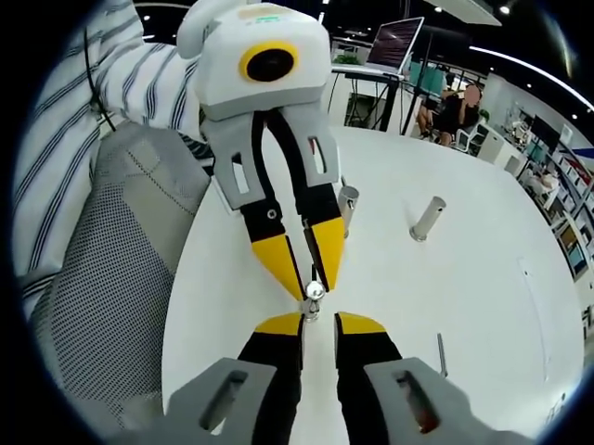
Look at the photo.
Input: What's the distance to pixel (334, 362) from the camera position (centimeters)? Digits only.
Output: 14.1
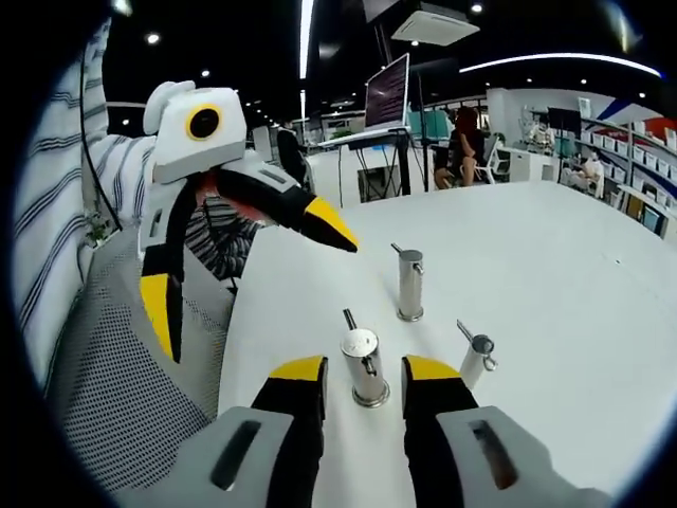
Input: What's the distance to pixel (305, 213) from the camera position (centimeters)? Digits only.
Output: 16.0
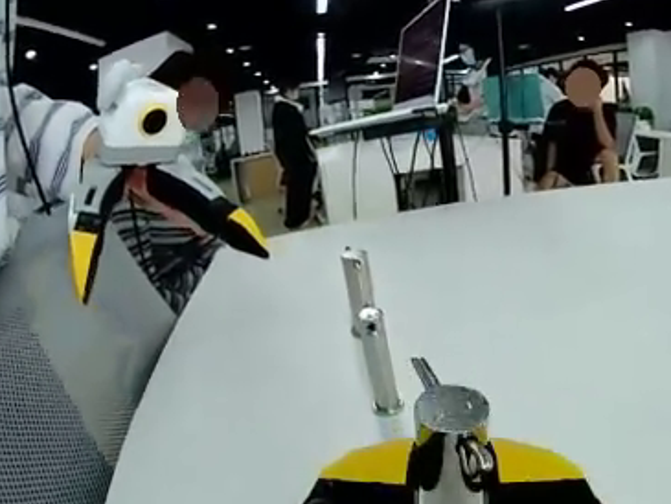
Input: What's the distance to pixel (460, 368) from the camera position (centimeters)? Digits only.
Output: 23.3
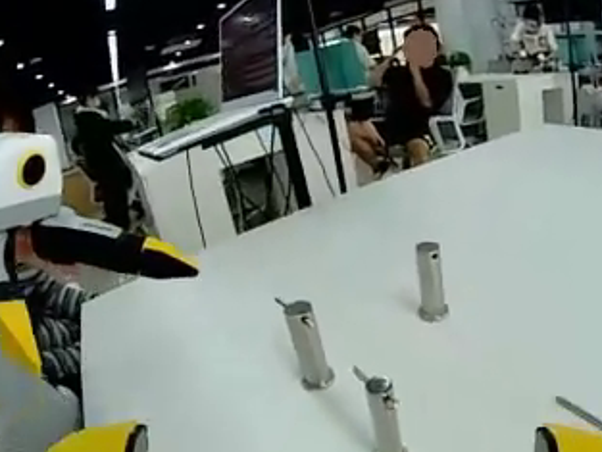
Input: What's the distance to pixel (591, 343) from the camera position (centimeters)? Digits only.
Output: 23.5
